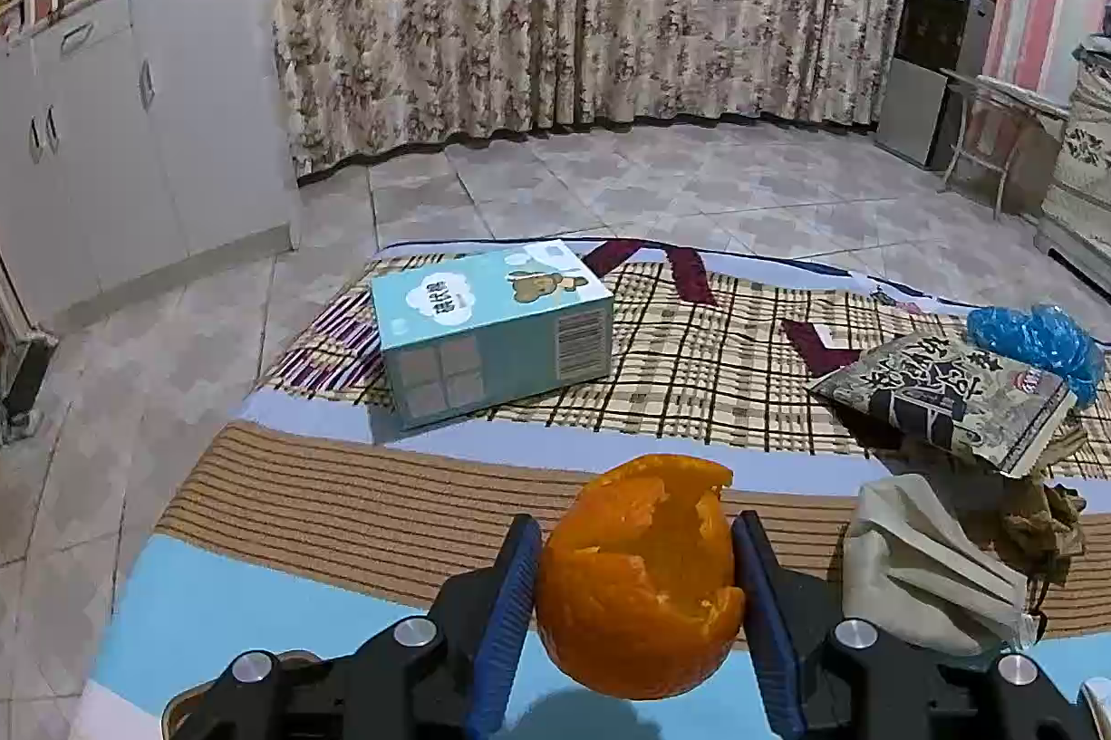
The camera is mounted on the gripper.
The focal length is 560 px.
Prompt: Which has the larger depth value, the tissue box located at (x=489, y=329) or the orange peel located at (x=641, y=578)?
[A] the orange peel
[B] the tissue box
Response: [B]

Prompt: Planning a pinch grasp on the orange peel located at (x=641, y=578): how wide is it?
[A] 8 millimetres
[B] 17 millimetres
[C] 81 millimetres
[D] 37 millimetres
Response: [D]

